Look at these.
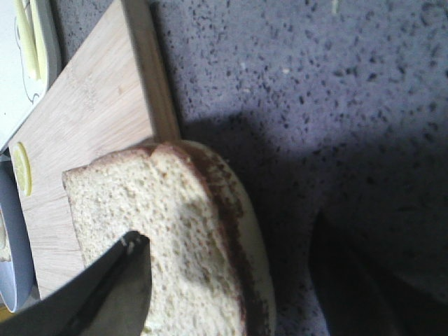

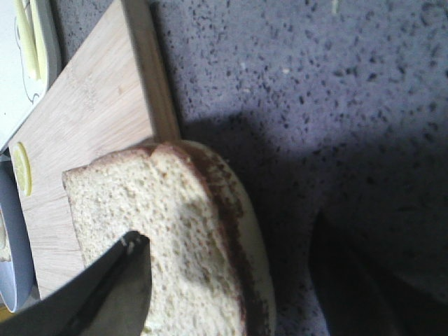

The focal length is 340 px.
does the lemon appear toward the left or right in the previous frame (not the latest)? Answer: left
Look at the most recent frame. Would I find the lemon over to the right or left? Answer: left
